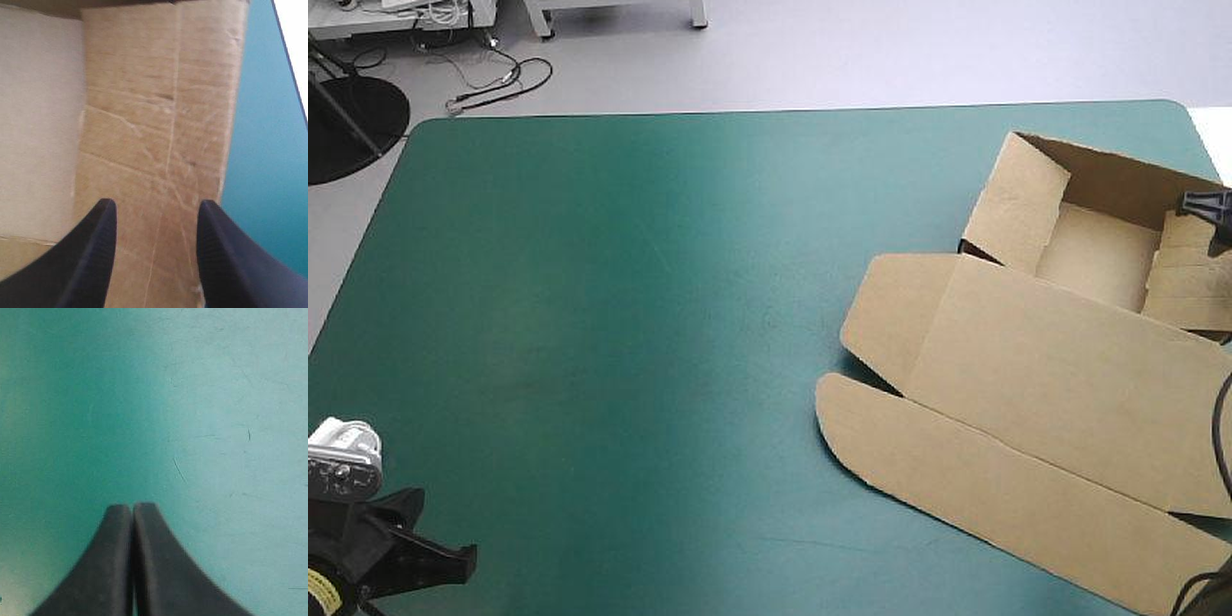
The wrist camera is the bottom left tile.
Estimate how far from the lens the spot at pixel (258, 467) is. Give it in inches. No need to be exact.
The spot at pixel (258, 467) sits about 12 in away.
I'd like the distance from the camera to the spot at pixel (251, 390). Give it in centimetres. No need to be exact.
About 31 cm.
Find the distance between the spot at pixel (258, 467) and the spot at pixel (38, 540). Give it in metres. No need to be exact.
It's about 0.15 m.
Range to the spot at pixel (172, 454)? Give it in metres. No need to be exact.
The camera is 0.30 m from the spot at pixel (172, 454).
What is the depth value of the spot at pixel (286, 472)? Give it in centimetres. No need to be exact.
Somewhere near 29 cm.
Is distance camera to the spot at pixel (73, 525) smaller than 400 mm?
yes
